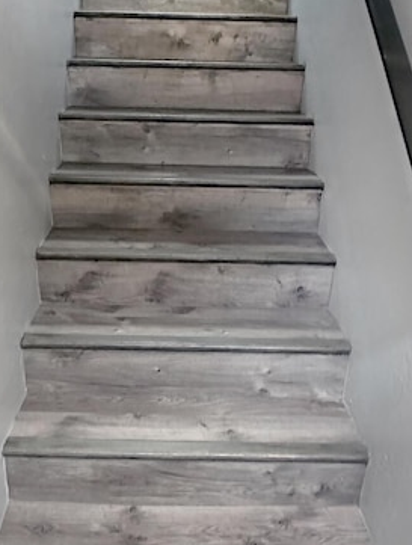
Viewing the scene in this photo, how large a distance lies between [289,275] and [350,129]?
41 centimetres

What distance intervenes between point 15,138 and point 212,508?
94 centimetres

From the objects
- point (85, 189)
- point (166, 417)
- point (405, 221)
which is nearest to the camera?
point (405, 221)

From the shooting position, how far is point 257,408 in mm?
1524

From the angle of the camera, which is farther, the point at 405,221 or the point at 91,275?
the point at 91,275

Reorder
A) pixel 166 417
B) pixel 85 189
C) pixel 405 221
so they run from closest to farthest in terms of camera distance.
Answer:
pixel 405 221, pixel 166 417, pixel 85 189

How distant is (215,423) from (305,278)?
460 mm

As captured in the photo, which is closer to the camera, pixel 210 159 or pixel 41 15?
pixel 41 15

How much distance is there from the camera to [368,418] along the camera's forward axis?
1411 millimetres

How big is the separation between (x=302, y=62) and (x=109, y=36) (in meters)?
0.70

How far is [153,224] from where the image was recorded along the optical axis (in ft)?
5.88

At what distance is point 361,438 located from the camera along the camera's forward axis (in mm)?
1449

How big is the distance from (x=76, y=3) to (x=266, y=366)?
1.49 metres

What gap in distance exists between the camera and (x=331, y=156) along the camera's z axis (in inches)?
68.3

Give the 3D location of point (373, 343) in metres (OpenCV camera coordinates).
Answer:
(0.35, 0.14, 1.39)

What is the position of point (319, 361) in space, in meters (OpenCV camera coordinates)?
(0.26, 0.21, 1.55)

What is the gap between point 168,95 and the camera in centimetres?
204

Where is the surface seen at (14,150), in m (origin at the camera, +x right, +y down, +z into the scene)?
(-0.44, -0.28, 1.32)

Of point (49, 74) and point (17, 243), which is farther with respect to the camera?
point (49, 74)

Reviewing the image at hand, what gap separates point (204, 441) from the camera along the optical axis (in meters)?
1.42

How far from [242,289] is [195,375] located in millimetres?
276

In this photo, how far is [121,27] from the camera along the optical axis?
212 cm

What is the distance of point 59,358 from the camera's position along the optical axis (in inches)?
58.0
